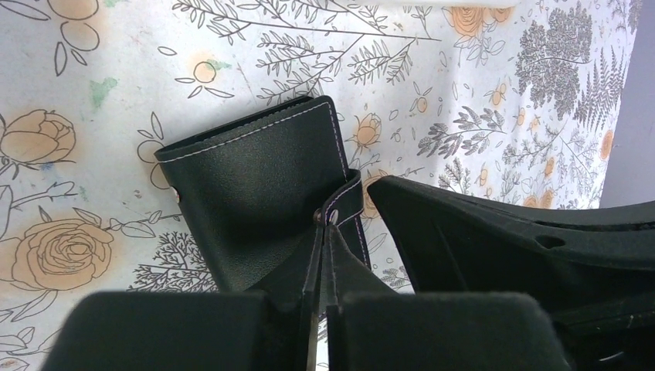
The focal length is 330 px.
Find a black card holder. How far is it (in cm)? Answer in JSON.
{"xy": [260, 177], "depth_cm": 13.2}
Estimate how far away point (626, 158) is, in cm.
49.2
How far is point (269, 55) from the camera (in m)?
0.142
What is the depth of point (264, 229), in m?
0.138
